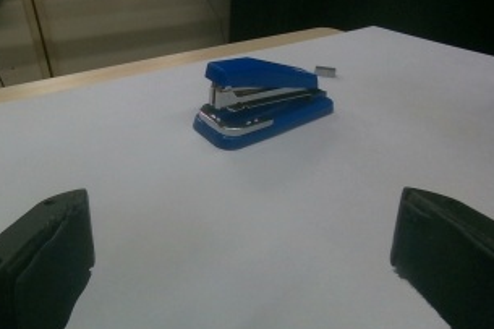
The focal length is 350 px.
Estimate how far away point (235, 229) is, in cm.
21.2
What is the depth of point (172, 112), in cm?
33.1
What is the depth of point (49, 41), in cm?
132.5
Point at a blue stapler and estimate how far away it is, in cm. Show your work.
Position in the image: (269, 98)
Edges: (258, 141), (274, 63)
Size in the image = sqrt((274 - 258)**2 + (141 - 63)**2) = 80 px
Real size ~ 6.7 cm
Distance from the camera = focal length * real size / size in the image = 350 * 6.7 / 80 = 29.3 cm
